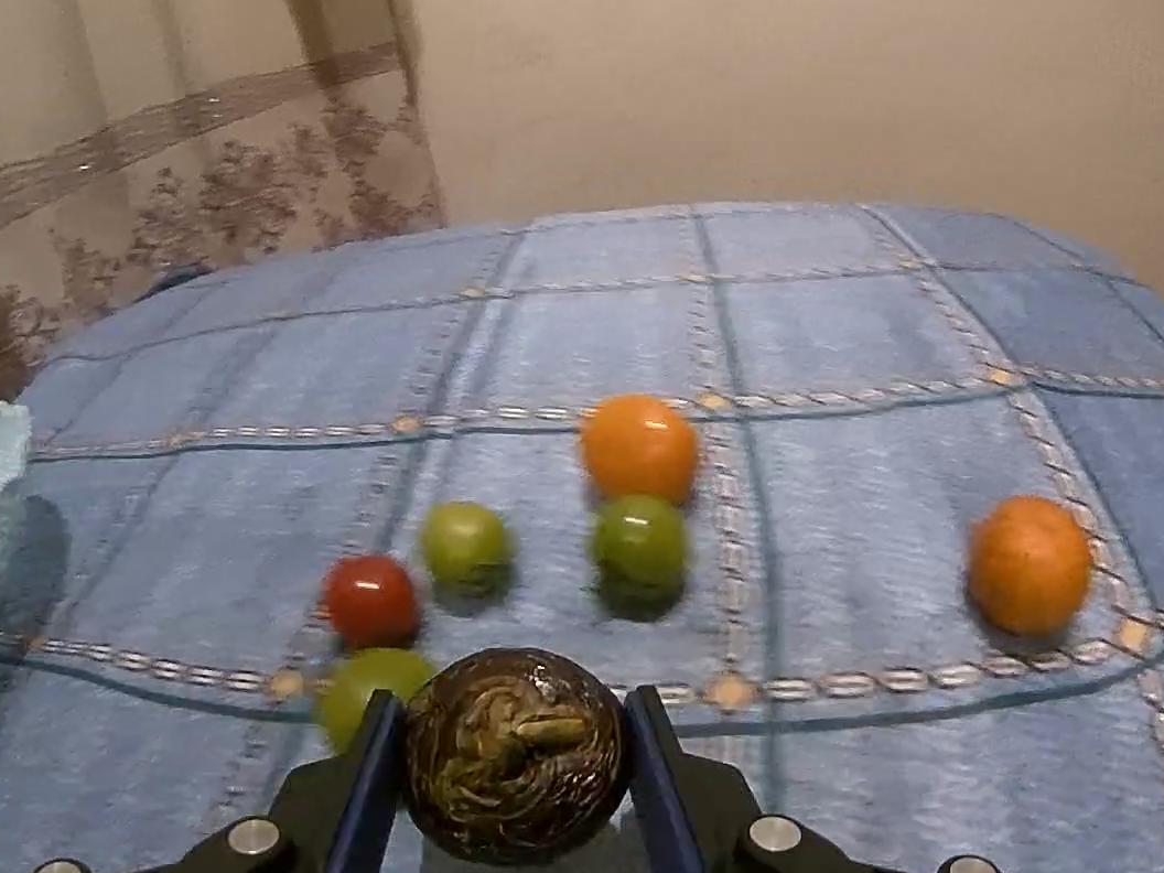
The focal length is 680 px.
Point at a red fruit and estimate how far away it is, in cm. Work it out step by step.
Position in the image: (369, 594)
Endpoints: (324, 604), (417, 599)
Size in pixels = √((417 − 324)² + (604 − 599)²) = 93 px
Physical size ≈ 2.7 cm
Distance from the camera = focal length × physical size / size in pixels = 680 × 2.7 / 93 = 19.7 cm
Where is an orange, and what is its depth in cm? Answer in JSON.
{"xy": [1031, 549], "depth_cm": 13.8}
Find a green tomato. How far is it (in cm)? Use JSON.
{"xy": [383, 669], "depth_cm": 15.5}
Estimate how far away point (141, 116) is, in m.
0.521
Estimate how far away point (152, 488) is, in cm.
28.3
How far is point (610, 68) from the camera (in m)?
0.876
